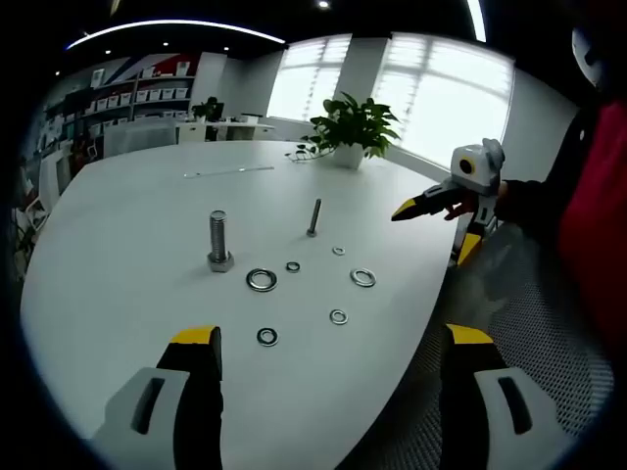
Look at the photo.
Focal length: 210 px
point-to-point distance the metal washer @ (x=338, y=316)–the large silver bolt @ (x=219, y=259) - 0.14 m
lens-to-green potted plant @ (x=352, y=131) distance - 0.81 m
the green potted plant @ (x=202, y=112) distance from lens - 2.43 m
